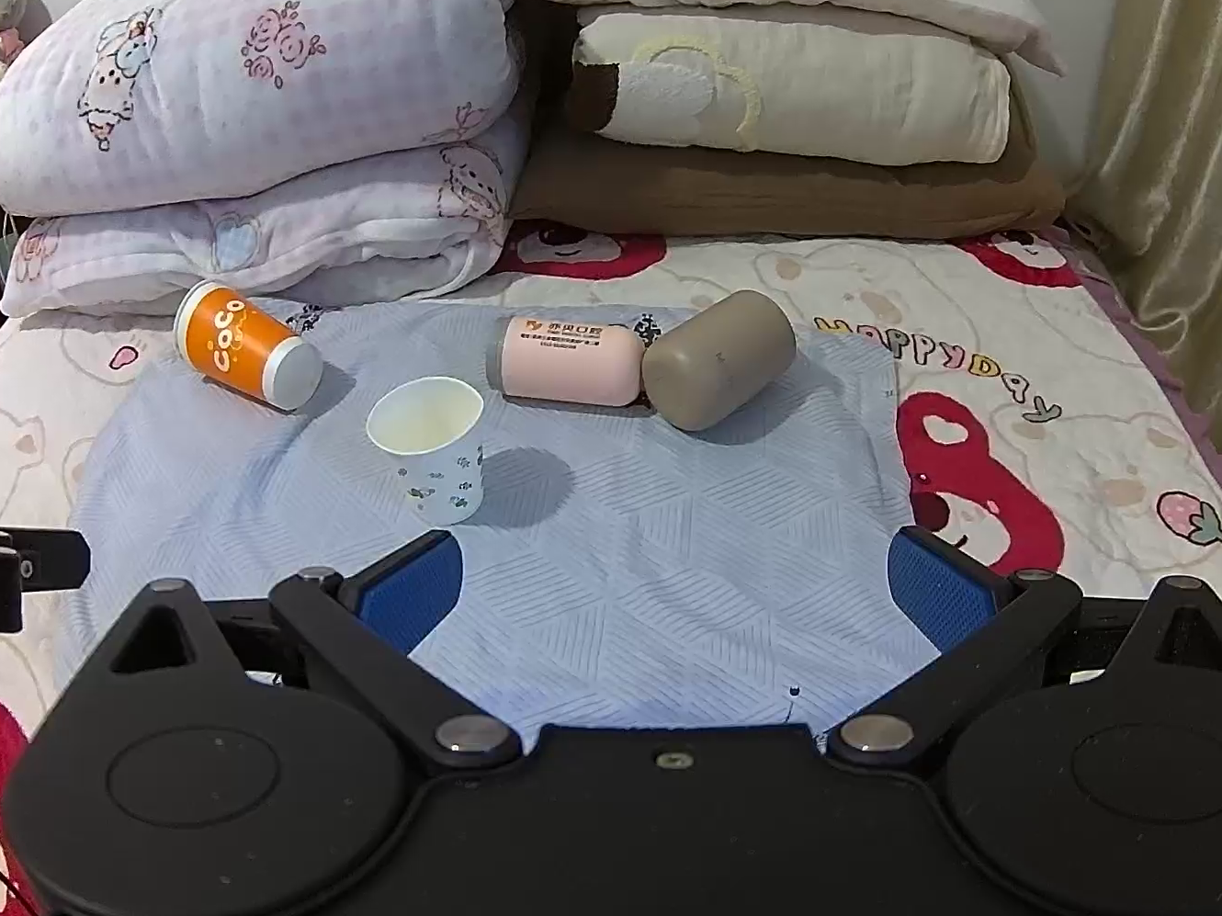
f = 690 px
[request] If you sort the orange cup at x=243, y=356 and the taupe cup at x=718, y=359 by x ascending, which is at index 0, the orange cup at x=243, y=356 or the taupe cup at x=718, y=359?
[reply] the orange cup
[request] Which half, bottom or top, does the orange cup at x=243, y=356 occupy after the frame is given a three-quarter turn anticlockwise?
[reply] top
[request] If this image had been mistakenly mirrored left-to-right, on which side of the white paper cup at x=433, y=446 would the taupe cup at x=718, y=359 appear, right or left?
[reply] left
